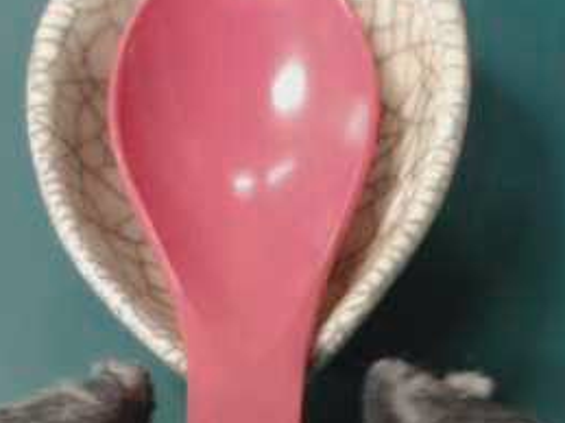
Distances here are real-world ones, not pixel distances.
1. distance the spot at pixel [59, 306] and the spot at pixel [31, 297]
0.5 cm
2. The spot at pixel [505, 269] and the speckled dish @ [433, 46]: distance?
3.6 cm
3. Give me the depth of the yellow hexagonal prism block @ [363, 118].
not visible
